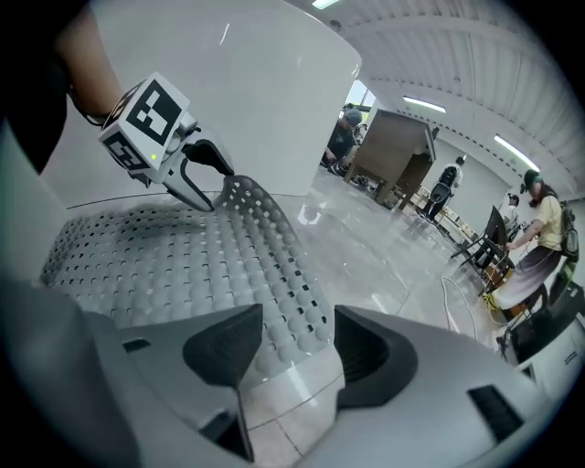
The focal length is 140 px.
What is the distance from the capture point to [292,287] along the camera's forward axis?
20.7 cm

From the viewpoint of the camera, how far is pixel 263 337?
0.145 meters

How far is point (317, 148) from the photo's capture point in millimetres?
426

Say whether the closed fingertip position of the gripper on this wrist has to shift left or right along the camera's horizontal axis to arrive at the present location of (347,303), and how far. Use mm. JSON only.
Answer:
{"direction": "right", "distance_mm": 103}

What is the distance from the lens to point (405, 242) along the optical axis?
1.914 feet

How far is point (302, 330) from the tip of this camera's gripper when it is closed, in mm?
93

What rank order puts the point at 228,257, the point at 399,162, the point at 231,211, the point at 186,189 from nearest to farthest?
the point at 186,189, the point at 228,257, the point at 231,211, the point at 399,162

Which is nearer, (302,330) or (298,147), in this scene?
(302,330)

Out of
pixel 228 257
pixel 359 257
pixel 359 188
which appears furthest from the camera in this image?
pixel 359 188

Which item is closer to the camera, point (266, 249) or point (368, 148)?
point (266, 249)

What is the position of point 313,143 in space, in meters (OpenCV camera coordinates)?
(0.063, -0.318, 0.407)

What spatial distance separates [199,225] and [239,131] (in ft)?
0.845

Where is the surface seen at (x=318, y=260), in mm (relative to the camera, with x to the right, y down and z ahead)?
(52, 47, 288)

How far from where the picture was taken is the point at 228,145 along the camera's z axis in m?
0.301

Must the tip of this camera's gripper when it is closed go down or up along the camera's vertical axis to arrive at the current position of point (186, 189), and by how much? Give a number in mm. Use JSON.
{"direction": "up", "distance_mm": 120}

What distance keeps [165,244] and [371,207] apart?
1.029 meters

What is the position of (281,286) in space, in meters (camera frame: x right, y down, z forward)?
(-0.019, 0.073, 0.205)

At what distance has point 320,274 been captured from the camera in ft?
0.853

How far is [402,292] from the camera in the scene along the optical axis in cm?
29.4

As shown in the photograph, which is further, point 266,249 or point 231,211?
point 231,211

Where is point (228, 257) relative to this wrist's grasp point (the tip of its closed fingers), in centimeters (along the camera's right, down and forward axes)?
(-10.1, -2.2, 10.9)

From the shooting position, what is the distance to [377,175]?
3.221 feet

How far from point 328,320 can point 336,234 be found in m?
0.265

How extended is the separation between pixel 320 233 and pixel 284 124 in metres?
0.328

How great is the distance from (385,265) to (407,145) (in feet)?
3.372

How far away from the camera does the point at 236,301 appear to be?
0.555ft

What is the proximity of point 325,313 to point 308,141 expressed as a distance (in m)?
0.475
